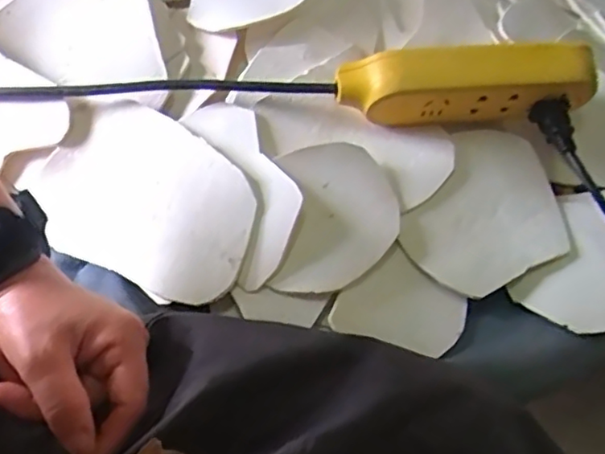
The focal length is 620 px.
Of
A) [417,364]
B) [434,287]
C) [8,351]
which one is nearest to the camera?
[8,351]

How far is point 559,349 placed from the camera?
414mm

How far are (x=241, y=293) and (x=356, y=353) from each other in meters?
0.092

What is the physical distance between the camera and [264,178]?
411 mm

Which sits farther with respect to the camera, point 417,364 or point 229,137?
point 229,137

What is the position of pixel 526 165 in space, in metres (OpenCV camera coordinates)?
(0.175, -0.048, 0.484)

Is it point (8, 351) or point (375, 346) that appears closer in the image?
point (8, 351)

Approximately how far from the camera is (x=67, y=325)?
1.012 feet

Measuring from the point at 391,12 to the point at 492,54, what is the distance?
110 millimetres

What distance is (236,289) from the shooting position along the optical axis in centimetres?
39.7

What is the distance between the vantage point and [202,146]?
16.56 inches

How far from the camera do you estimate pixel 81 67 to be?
457 mm

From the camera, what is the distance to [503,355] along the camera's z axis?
1.362 feet

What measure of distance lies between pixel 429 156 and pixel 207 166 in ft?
0.530

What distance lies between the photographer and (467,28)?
1.807 feet

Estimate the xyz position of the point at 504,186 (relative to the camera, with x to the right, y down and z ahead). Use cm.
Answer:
(15.1, -3.0, 46.5)

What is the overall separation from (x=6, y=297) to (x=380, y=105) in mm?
273

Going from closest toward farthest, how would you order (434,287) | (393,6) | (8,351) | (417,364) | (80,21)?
(8,351) < (417,364) < (434,287) < (80,21) < (393,6)

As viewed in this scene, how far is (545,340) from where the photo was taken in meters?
0.415

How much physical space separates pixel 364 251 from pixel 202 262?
0.347 ft

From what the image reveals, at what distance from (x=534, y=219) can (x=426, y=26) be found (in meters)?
0.231

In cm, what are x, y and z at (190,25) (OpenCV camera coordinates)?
(-8.7, -15.7, 48.2)
